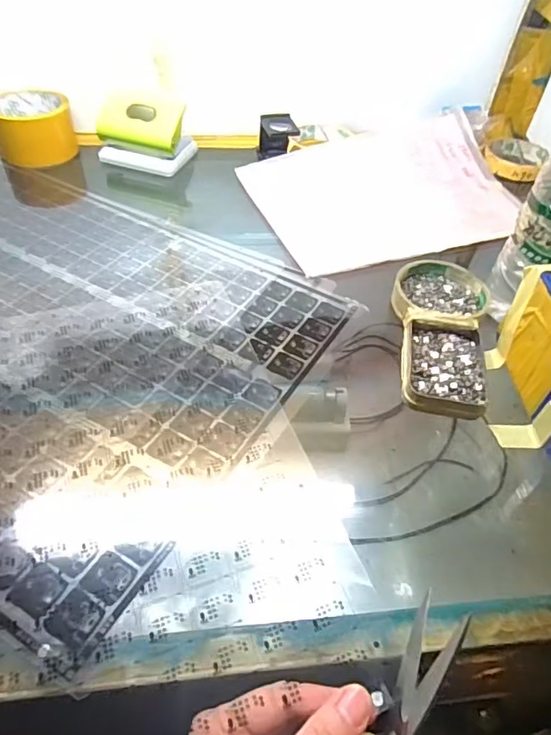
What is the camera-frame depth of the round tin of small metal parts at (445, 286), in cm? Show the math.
Opposite edges: (391, 296), (488, 292)
Physical size across the line of sight: about 8.8 cm
Size in the image = sqrt((488 - 391)^2 + (296 - 292)^2) = 97 px
Focal length: about 510 px
Depth = focal length * physical size / size in the image = 510 * 8.8 / 97 = 46.3 cm
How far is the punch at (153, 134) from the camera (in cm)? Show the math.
Opposite edges: (98, 151), (197, 150)
Physical size across the line of sight: about 11.9 cm
Size in the image = sqrt((197 - 98)^2 + (151 - 150)^2) = 99 px
Depth = focal length * physical size / size in the image = 510 * 11.9 / 99 = 61.3 cm
